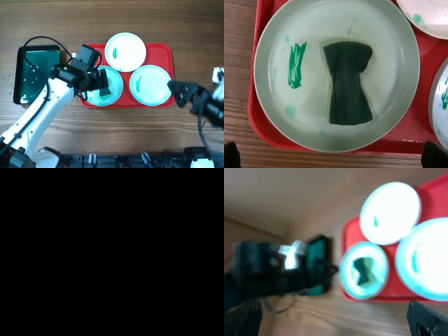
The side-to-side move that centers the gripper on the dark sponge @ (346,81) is 0.017m to the right.
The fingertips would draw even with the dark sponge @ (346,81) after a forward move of 0.108m.
